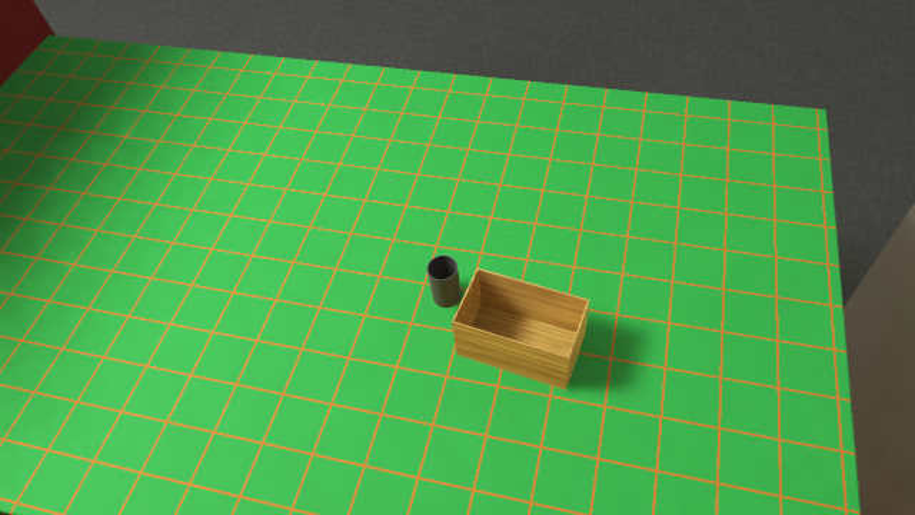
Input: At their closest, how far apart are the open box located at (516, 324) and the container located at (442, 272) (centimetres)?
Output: 2.3 cm.
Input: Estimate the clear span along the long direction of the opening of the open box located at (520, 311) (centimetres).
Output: 11.9 cm.
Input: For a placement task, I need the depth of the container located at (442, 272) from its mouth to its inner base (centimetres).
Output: 5.4 cm.
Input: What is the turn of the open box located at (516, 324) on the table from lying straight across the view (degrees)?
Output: 22 degrees.
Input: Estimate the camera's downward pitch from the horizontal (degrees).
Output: 53 degrees.
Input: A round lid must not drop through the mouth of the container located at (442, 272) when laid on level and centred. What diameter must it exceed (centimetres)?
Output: 3.1 cm.
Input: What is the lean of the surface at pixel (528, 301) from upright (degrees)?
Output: 0 degrees.
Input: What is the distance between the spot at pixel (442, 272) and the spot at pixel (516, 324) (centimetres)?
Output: 10.3 cm.
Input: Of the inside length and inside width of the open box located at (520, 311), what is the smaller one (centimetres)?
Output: 6.8 cm.
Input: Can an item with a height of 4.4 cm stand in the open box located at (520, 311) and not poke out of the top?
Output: Yes.
